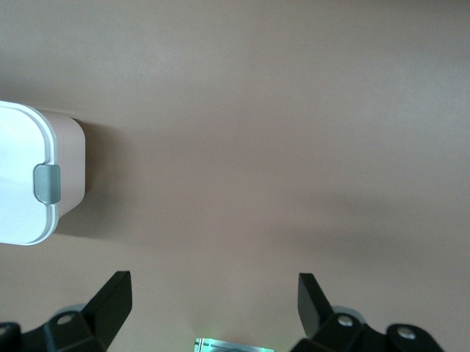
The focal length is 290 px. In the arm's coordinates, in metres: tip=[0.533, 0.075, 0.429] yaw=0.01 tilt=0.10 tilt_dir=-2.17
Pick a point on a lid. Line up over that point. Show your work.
Lid: pixel (30, 172)
Where the gripper would land: (241, 165)
Gap right in the picture ≈ -0.329 m
Gap up in the picture ≈ 0.014 m (measured in the arm's xy plane; from this camera angle, the point appears below the landing spot)
Picture right, in the arm's axes = (cos(yaw), sin(yaw)) = (cos(0.01), sin(0.01)) = (1.000, 0.010)
Picture up, in the arm's axes = (-sin(yaw), cos(yaw)) = (-0.010, 1.000)
Move = gap right × picture right + gap up × picture up = -0.329 × (1.000, 0.010) + 0.014 × (-0.010, 1.000) = (-0.329, 0.011) m
New position = tip + move = (0.533, 0.075) + (-0.329, 0.011) = (0.204, 0.086) m
Length of the move = √((-0.329)² + 0.011²) = 0.329 m
Lined up before moving (within 0.02 m)? 0.329 ≥ 0.02, so no
